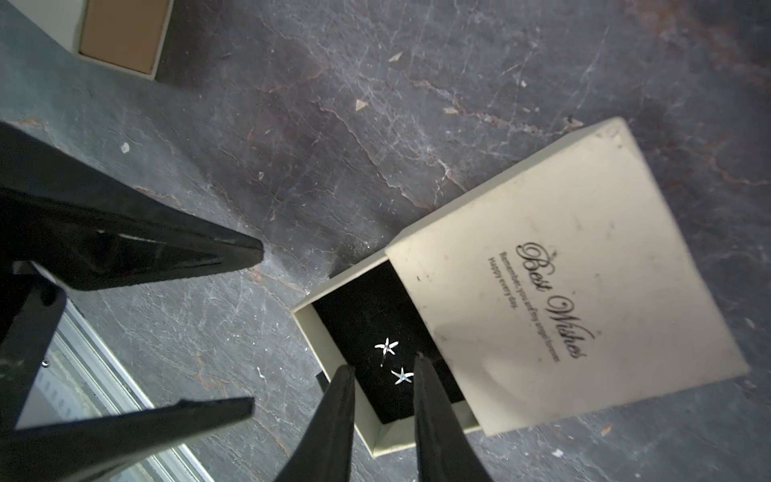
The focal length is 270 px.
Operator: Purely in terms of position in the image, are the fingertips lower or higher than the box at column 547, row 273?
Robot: lower
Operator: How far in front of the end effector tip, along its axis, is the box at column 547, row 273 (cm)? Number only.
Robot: 1.0
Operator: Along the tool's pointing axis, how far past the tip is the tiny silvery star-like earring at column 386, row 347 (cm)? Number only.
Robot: 2.8
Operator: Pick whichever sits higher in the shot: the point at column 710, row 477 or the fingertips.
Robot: the fingertips
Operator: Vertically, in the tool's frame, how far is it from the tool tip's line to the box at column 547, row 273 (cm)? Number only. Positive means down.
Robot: -3.8
